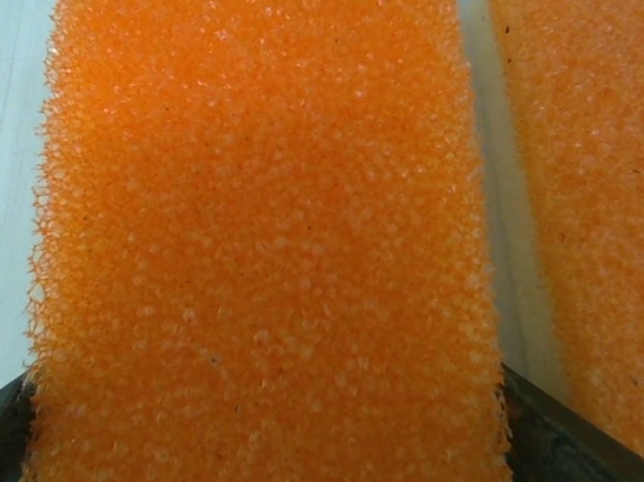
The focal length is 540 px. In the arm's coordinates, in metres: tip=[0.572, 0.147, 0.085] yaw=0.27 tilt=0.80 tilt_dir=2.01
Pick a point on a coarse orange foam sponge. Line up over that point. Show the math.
Coarse orange foam sponge: at (263, 200)
Going straight down, the gripper lands at: (265, 384)
Error right in the image ≈ 0.003 m
Error up in the image ≈ 0.029 m
Image right, in the arm's axes = (cos(yaw), sin(yaw)) = (cos(0.27), sin(0.27)) = (0.964, 0.267)
Image up, in the arm's axes = (-sin(yaw), cos(yaw)) = (-0.267, 0.964)
Move = error right × image right + error up × image up = 0.003 × (0.964, 0.267) + 0.029 × (-0.267, 0.964) = (-0.005, 0.029) m
New position = tip + move = (0.572, 0.147) + (-0.005, 0.029) = (0.567, 0.176) m
Length of the move = √((-0.005)² + 0.029²) = 0.029 m
Lined up already (within 0.02 m)? 0.029 ≥ 0.02, so no
